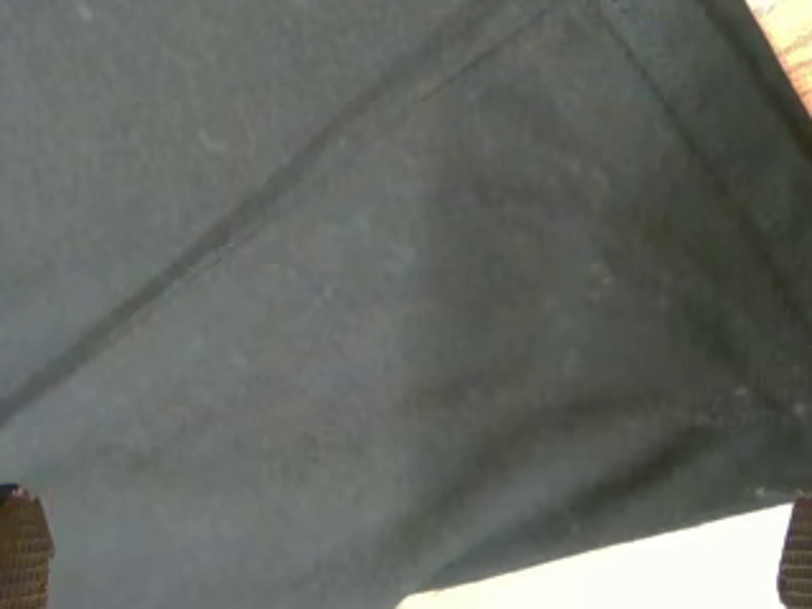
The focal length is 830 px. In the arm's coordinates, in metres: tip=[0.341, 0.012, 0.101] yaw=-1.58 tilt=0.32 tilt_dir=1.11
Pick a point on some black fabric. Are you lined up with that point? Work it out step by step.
Black fabric: pixel (227, 183)
Where the gripper would land: (546, 250)
Error right in the picture ≈ -0.085 m
Error up in the picture ≈ 0.009 m
Picture right, in the arm's axes = (cos(yaw), sin(yaw)) = (cos(-1.58), sin(-1.58)) = (-0.009, -1.000)
Picture up, in the arm's axes = (-sin(yaw), cos(yaw)) = (1.000, -0.009)
Move = error right × picture right + error up × picture up = -0.085 × (-0.009, -1.000) + 0.009 × (1.000, -0.009) = (0.010, 0.085) m
Goal = tip + move = (0.341, 0.012) + (0.010, 0.085) = (0.351, 0.097) m
Distance to move = √(0.010² + 0.085²) = 0.086 m
Lined up (within 0.02 m)? 0.086 ≥ 0.02, so no
